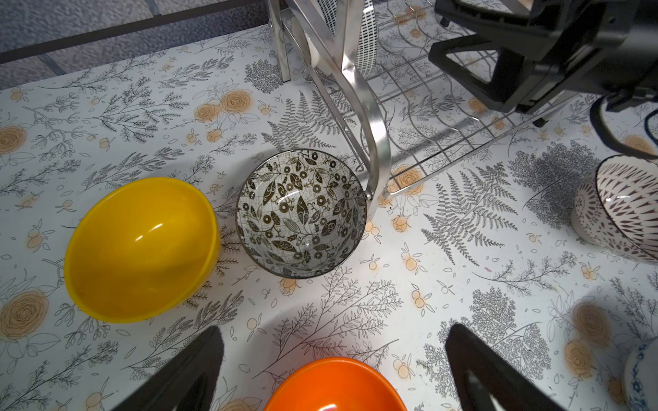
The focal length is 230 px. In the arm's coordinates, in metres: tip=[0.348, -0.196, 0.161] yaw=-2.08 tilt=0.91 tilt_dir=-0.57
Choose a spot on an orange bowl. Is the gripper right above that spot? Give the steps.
Orange bowl: pixel (334, 384)
Going straight down, the gripper lands at: (322, 326)
Offset right in the image ≈ 0.010 m
Offset up in the image ≈ -0.039 m
Image right, in the arm's axes = (cos(yaw), sin(yaw)) = (cos(-2.08), sin(-2.08)) = (-0.487, -0.873)
Image up, in the arm's axes = (-sin(yaw), cos(yaw)) = (0.873, -0.487)
Move = offset right × image right + offset up × image up = 0.010 × (-0.487, -0.873) + (-0.039) × (0.873, -0.487) = (-0.039, 0.010) m
Target = tip + move = (0.348, -0.196) + (-0.039, 0.010) = (0.309, -0.186) m
Distance to move = √((-0.039)² + 0.010²) = 0.040 m
Lined up (within 0.02 m)? 0.040 ≥ 0.02, so no
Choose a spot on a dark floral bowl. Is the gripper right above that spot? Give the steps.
Dark floral bowl: pixel (301, 213)
Going straight down, the gripper lands at: (322, 326)
Offset right in the image ≈ -0.025 m
Offset up in the image ≈ 0.106 m
Image right, in the arm's axes = (cos(yaw), sin(yaw)) = (cos(-2.08), sin(-2.08)) = (-0.487, -0.873)
Image up, in the arm's axes = (-sin(yaw), cos(yaw)) = (0.873, -0.487)
Move = offset right × image right + offset up × image up = -0.025 × (-0.487, -0.873) + 0.106 × (0.873, -0.487) = (0.105, -0.030) m
Target = tip + move = (0.348, -0.196) + (0.105, -0.030) = (0.453, -0.226) m
Distance to move = √(0.105² + (-0.030)²) = 0.109 m
Lined up (within 0.02 m)? 0.109 ≥ 0.02, so no
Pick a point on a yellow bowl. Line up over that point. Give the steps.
Yellow bowl: pixel (142, 249)
Going straight down, the gripper lands at: (322, 326)
Offset right in the image ≈ -0.174 m
Offset up in the image ≈ 0.064 m
Image right, in the arm's axes = (cos(yaw), sin(yaw)) = (cos(-2.08), sin(-2.08)) = (-0.487, -0.873)
Image up, in the arm's axes = (-sin(yaw), cos(yaw)) = (0.873, -0.487)
Move = offset right × image right + offset up × image up = -0.174 × (-0.487, -0.873) + 0.064 × (0.873, -0.487) = (0.141, 0.121) m
Target = tip + move = (0.348, -0.196) + (0.141, 0.121) = (0.489, -0.075) m
Distance to move = √(0.141² + 0.121²) = 0.186 m
Lined up before moving (within 0.02 m)? 0.186 ≥ 0.02, so no
